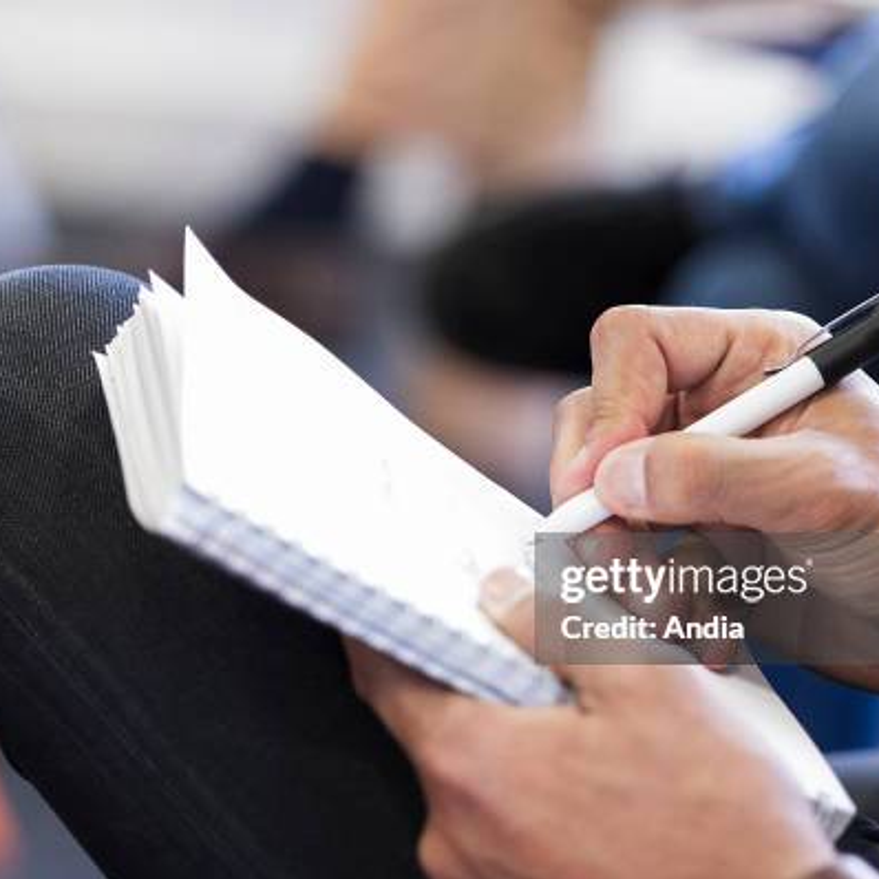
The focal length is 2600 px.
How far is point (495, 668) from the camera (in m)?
0.640
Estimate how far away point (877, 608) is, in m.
0.707
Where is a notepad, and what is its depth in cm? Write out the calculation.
Location: (341, 502)
Edge pixels: (109, 343), (838, 833)
Apparent size = √((838 - 109)² + (833 - 343)²) = 878 px
Real size ≈ 22.1 cm
Depth = focal length · real size / apparent size = 2600 · 22.1 / 878 = 65.4 cm
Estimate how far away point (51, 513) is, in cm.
69.9
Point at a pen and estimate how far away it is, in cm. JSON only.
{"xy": [805, 372], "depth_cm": 70.9}
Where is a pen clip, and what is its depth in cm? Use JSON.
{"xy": [838, 325], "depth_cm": 72.6}
